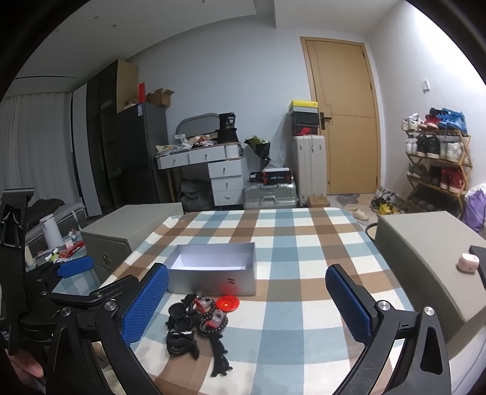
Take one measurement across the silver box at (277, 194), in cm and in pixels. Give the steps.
Physical span: about 46.3 cm
Endpoints: (243, 196), (296, 194)
Span in pixels = sqrt((296 - 243)^2 + (196 - 194)^2) = 53 px
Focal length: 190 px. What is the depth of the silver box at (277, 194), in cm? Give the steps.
Distance = focal length * physical span / span in pixels = 190 * 46.3 / 53 = 166.0 cm
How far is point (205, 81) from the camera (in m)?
1.899
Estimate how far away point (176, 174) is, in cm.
221.5
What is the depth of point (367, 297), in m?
0.069
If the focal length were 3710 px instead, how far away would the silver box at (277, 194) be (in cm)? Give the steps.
Distance = focal length * physical span / span in pixels = 3710 * 46.3 / 53 = 3241.0 cm
